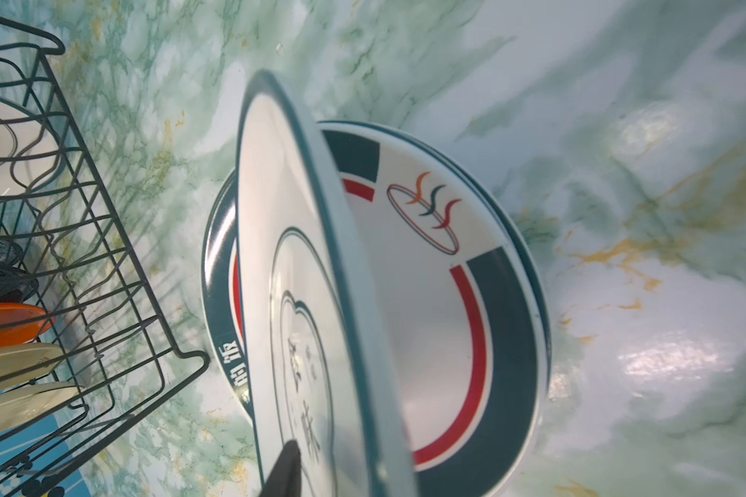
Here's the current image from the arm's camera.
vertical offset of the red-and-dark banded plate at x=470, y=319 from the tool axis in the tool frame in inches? Up: 0.8 inches.
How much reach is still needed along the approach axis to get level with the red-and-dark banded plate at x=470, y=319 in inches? 1.5 inches.
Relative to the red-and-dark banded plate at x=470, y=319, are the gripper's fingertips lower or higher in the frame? Lower.
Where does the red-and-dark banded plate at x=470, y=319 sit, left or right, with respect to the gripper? Right.
